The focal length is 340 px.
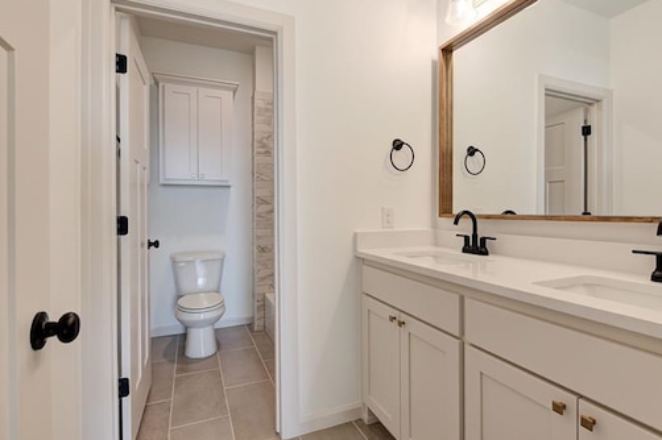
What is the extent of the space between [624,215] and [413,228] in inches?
37.5

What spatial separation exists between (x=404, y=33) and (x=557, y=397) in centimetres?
183

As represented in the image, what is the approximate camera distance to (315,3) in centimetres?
168

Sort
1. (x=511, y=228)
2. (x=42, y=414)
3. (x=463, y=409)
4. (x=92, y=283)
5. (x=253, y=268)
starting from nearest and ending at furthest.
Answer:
(x=42, y=414)
(x=463, y=409)
(x=92, y=283)
(x=511, y=228)
(x=253, y=268)

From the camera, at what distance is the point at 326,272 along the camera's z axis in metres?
1.75

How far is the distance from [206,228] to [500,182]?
2454mm

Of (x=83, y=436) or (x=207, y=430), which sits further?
(x=207, y=430)

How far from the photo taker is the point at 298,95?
1.65 meters

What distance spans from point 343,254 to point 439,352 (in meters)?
0.71

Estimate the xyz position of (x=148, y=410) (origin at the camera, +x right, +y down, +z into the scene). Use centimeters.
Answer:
(-100, 105, 190)

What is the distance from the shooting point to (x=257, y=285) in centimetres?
305

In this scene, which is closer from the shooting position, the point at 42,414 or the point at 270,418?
the point at 42,414

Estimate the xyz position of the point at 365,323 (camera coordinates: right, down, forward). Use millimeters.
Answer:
(180, 522, 1725)

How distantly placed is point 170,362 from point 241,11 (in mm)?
2319

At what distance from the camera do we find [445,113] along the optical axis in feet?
6.22

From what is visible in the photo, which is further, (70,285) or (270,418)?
(270,418)

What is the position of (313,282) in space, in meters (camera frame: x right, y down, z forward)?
(-0.09, 0.31, 1.72)

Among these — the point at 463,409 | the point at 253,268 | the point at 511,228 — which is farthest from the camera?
the point at 253,268

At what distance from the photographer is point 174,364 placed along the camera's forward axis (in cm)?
244

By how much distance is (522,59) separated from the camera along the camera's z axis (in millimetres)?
1559

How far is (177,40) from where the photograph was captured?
289 centimetres

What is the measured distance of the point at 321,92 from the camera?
1.70m

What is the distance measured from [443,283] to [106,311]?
132cm
